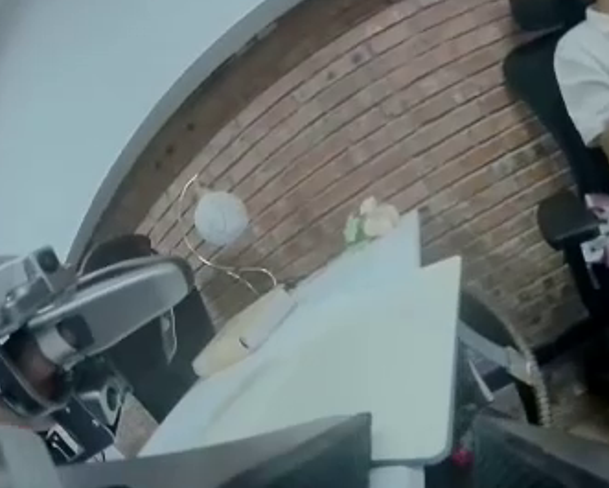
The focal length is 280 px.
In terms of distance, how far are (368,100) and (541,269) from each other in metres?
0.742

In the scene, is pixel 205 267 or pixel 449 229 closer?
pixel 449 229

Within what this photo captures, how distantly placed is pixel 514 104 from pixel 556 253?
1.582 feet

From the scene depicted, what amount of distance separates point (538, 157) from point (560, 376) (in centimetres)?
74.3

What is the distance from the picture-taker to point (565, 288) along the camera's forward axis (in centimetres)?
61.8

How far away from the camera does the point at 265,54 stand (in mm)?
810

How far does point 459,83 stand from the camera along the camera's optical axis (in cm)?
63.5

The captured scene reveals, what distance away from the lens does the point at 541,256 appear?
63.5cm

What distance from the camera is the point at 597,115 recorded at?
1.072ft

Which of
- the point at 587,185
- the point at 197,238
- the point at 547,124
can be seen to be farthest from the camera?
the point at 197,238

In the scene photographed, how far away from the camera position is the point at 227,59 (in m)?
0.837

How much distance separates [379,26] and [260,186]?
57.9cm

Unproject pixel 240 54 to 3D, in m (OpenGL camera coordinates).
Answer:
(-0.233, 0.575, -0.837)

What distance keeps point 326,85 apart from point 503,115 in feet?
1.654

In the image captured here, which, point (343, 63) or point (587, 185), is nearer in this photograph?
point (587, 185)

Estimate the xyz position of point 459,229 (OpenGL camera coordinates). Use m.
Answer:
(0.438, 0.053, -0.720)

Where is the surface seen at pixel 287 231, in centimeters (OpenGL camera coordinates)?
(-5.2, 4.0, -91.3)

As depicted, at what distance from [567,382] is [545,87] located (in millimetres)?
916

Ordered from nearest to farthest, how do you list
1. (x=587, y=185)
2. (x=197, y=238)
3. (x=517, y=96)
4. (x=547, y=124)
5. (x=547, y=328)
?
(x=587, y=185)
(x=547, y=124)
(x=517, y=96)
(x=547, y=328)
(x=197, y=238)

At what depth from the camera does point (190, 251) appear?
1.069 metres

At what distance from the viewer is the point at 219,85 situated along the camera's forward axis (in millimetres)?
884

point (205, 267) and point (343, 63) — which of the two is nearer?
point (343, 63)

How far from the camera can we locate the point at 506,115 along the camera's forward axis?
0.601 m
